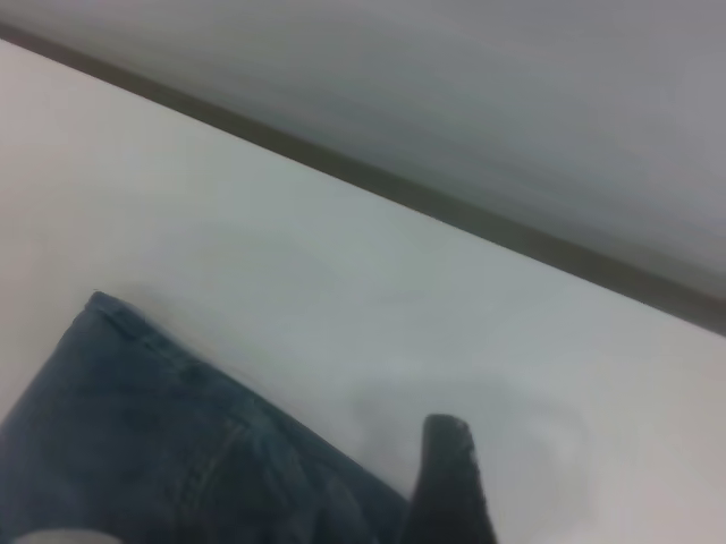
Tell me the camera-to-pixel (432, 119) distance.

~49.1 cm

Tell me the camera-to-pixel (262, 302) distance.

~45.1 cm

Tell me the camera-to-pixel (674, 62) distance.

~36.6 cm

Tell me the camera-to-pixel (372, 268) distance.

~46.5 cm

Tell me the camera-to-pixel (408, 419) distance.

~43.6 cm

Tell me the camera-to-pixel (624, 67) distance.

~38.2 cm

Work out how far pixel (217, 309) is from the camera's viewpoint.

~44.7 cm

